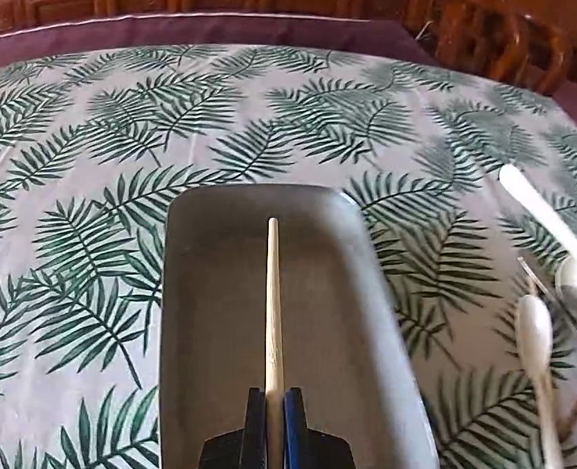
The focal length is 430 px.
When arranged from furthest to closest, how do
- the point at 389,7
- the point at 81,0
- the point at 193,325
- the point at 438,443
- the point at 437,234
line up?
the point at 389,7
the point at 81,0
the point at 437,234
the point at 193,325
the point at 438,443

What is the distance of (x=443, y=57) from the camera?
98.4 cm

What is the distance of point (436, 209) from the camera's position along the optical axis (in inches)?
14.81

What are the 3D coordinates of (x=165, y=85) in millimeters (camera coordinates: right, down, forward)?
(-147, -185, 484)

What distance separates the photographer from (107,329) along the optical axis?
0.813 feet

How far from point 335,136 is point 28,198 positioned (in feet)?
1.004

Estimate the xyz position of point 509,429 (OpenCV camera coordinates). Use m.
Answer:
(0.147, 0.122, 0.231)

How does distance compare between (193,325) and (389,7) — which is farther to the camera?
(389,7)

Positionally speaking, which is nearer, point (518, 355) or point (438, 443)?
point (438, 443)

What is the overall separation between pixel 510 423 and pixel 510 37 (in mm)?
770

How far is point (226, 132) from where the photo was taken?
0.418 m

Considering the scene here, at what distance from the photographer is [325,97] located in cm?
50.3

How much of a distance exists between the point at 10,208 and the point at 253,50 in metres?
0.412

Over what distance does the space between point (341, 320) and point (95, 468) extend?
7.01 inches

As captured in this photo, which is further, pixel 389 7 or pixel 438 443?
pixel 389 7

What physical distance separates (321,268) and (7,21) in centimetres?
131.0

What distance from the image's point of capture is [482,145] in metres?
0.486

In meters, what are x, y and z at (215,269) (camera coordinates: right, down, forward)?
(-0.050, 0.024, 0.289)

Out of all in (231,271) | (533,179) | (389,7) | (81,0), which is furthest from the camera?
(389,7)

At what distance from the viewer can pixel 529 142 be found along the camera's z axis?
0.526 m

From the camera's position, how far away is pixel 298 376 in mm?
241

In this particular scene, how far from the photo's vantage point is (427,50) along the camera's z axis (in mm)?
1053

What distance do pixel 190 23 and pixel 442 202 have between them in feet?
2.849
